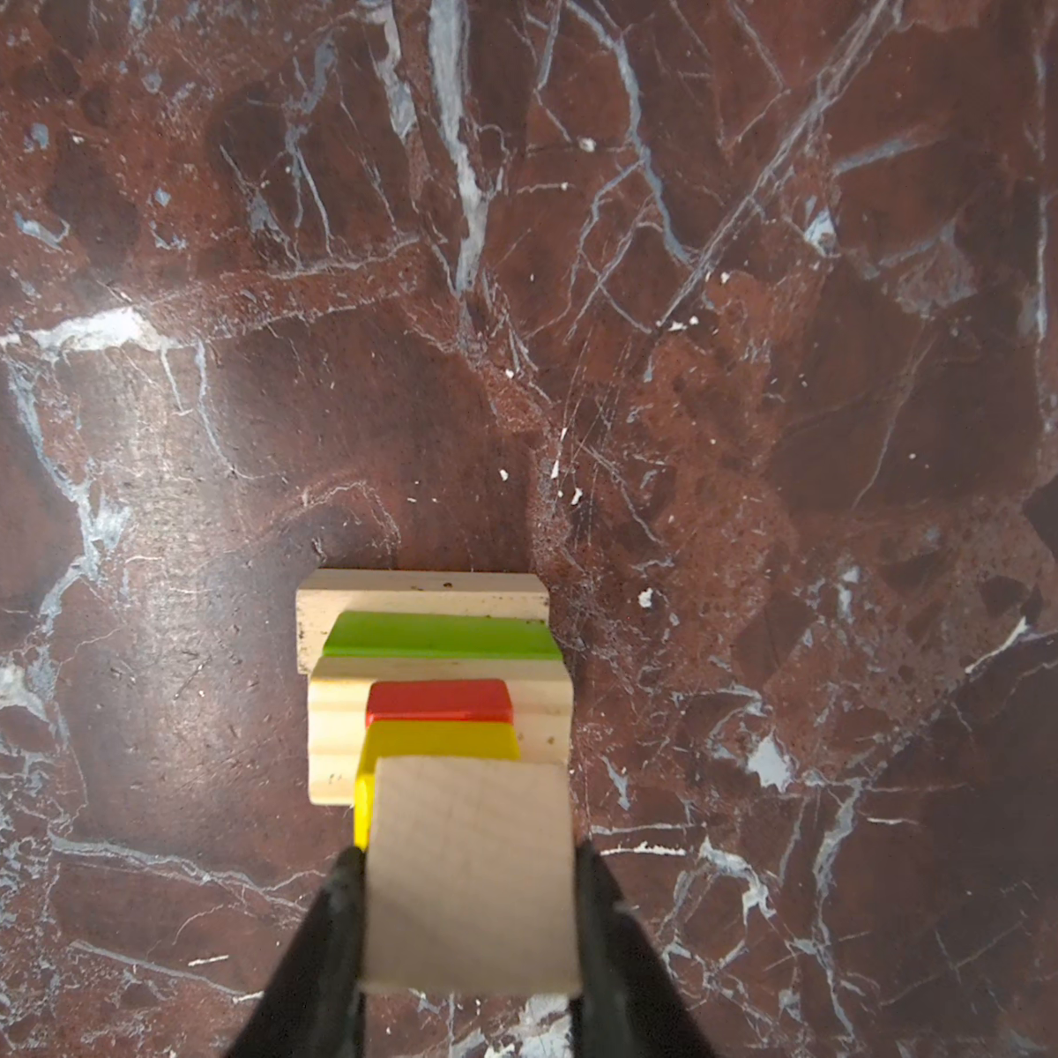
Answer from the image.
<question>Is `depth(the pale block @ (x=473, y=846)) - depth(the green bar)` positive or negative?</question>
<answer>negative</answer>
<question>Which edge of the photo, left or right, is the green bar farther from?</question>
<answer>right</answer>
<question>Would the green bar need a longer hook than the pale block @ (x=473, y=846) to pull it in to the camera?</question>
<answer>yes</answer>
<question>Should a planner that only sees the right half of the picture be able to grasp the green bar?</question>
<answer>no</answer>
